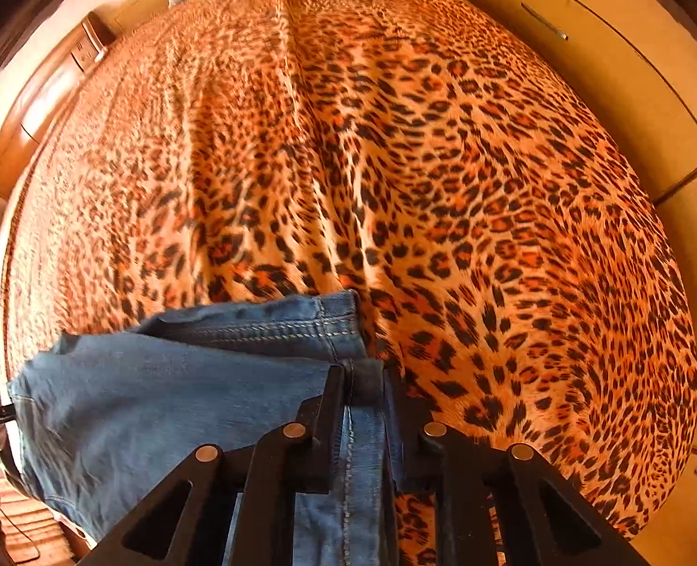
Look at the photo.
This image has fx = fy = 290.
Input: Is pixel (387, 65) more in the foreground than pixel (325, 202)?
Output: No.
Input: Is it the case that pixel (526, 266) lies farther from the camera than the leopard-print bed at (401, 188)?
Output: No.
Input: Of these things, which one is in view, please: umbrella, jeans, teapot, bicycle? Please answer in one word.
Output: Jeans
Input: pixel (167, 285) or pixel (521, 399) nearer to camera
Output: pixel (521, 399)
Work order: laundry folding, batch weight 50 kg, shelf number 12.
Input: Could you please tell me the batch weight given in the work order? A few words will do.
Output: 50 kg
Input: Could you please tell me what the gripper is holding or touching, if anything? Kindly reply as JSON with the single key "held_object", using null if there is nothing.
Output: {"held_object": "blue denim garment"}
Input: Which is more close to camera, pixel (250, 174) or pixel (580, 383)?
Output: pixel (580, 383)
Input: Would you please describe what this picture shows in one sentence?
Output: A black two-fingered gripper is at the edge of a piece of blue denim clothing lying on a leopard-print cover, with wooden furniture around it.
